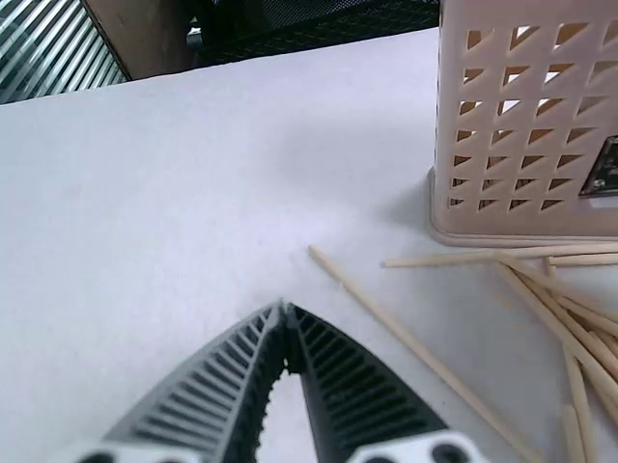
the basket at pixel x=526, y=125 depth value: 0.194 m
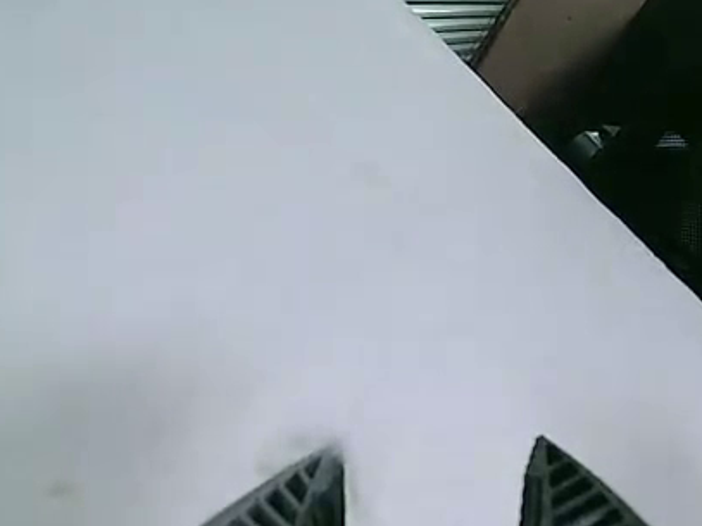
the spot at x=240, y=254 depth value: 0.288 m
